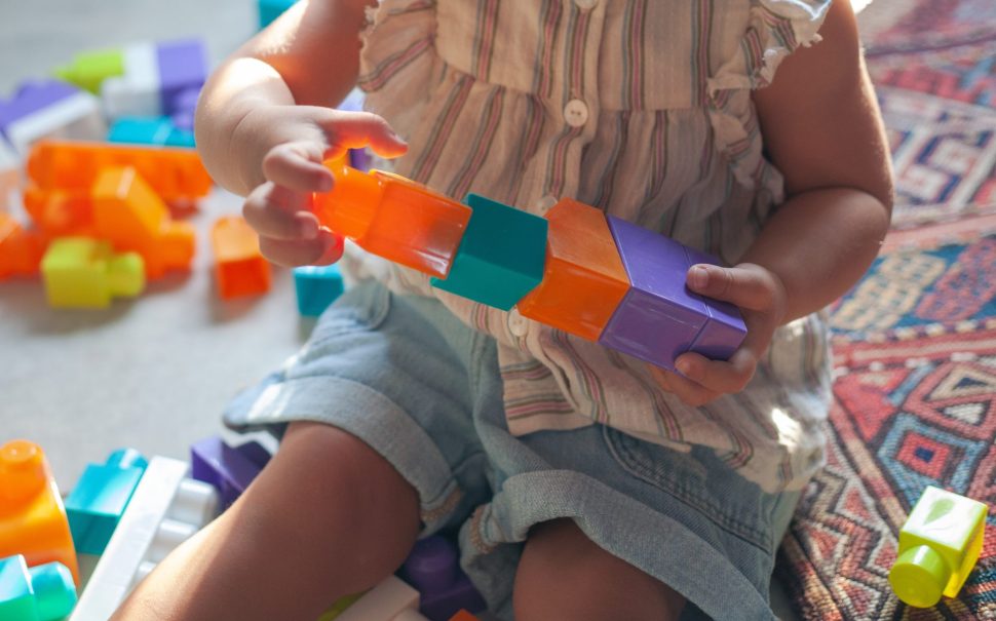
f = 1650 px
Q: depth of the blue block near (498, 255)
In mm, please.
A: About 591 millimeters.
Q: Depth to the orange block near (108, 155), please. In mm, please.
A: About 948 millimeters.
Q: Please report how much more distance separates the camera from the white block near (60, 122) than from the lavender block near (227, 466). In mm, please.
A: About 251 millimeters.
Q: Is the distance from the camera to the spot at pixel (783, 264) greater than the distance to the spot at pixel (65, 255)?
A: No.
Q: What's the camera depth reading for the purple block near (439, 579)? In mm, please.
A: About 718 millimeters.
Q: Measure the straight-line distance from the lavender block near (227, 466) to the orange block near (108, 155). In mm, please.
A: About 272 millimeters.
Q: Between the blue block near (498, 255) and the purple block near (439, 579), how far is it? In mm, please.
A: About 189 millimeters.
